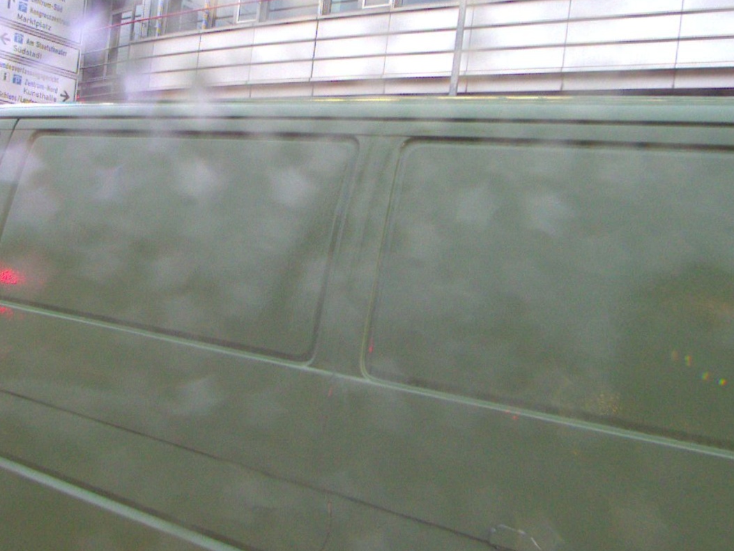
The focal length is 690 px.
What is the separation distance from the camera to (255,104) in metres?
1.77

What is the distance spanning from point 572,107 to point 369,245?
1.70ft

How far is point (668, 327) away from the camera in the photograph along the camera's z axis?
52.6 inches

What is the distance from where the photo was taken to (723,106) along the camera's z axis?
140cm

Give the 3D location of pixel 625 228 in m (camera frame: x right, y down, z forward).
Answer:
(0.44, -0.08, 1.28)

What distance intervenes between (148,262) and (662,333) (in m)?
1.07

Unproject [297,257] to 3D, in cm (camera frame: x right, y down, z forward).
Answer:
(-17, -4, 164)

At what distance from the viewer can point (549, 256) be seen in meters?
1.26

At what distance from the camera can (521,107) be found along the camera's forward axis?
1.47m

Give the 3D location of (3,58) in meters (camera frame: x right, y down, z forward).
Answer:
(-8.04, -4.64, 14.18)

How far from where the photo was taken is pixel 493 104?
1549 mm

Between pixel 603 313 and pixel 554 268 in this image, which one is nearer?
pixel 554 268

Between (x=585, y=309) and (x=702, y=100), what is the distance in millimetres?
524

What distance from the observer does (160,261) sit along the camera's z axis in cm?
171

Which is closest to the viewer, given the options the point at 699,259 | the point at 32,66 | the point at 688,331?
the point at 699,259

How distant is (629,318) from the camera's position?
4.09ft

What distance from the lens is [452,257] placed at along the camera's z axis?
132 centimetres

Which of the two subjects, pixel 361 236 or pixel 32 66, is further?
pixel 32 66

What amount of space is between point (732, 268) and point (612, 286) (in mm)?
230

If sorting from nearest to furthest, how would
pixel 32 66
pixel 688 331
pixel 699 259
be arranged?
1. pixel 699 259
2. pixel 688 331
3. pixel 32 66

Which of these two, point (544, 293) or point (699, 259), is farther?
point (544, 293)

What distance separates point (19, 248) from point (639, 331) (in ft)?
5.35

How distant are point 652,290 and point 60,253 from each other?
4.82 ft
